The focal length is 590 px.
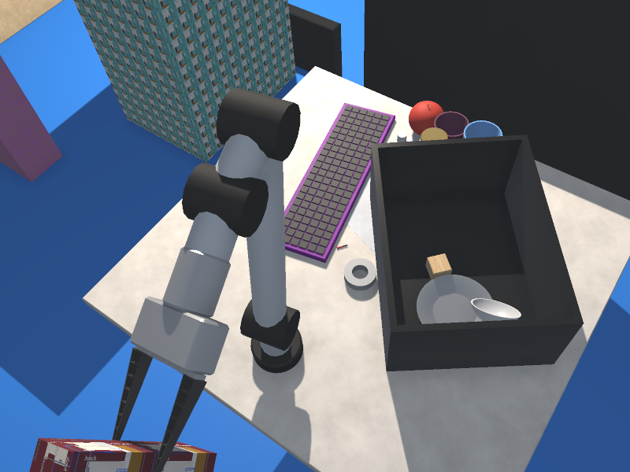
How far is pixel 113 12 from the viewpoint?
1922mm

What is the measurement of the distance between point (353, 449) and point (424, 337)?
9.19 inches

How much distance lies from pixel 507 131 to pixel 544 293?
0.733 m

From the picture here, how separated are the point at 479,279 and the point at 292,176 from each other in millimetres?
469

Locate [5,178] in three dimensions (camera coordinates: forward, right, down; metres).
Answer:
(2.351, -1.229, -0.230)

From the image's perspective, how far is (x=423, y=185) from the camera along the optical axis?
4.091ft

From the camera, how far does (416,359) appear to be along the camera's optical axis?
1029 millimetres

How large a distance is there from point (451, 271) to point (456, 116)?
37.1cm

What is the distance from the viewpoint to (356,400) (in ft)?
3.432

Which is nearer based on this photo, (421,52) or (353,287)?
(353,287)

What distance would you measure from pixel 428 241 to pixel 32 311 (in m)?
1.450

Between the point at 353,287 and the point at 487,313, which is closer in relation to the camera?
the point at 487,313

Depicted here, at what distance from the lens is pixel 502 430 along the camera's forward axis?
1002mm

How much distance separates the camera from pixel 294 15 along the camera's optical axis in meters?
2.384

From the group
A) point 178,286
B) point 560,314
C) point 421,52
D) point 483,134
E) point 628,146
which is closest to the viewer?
point 178,286

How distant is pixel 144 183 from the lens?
229.2cm

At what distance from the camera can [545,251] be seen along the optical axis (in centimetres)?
104.1

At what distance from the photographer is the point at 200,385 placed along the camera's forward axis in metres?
0.654

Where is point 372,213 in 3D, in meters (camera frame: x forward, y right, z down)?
(1.248, 0.120, -0.047)

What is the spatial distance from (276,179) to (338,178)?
1.844 ft

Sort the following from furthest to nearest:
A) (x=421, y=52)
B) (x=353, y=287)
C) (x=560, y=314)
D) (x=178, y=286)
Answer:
(x=421, y=52), (x=353, y=287), (x=560, y=314), (x=178, y=286)

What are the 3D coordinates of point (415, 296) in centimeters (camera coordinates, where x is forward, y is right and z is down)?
(115.0, 19.5, 11.7)

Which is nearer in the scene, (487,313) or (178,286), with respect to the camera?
(178,286)
